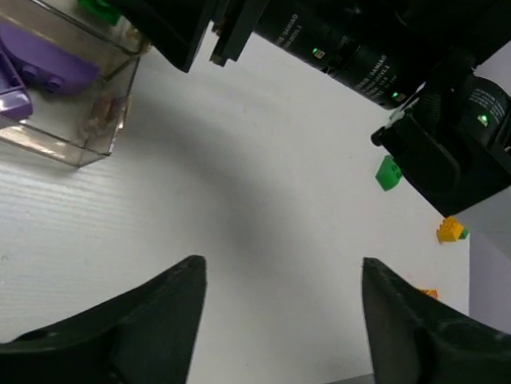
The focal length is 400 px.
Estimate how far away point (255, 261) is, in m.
0.431
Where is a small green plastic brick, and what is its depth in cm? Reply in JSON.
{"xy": [390, 175], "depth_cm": 59.1}
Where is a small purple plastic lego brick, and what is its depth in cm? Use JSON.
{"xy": [44, 65], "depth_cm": 27.0}
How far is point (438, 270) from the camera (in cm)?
71.4
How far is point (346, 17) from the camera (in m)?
0.222
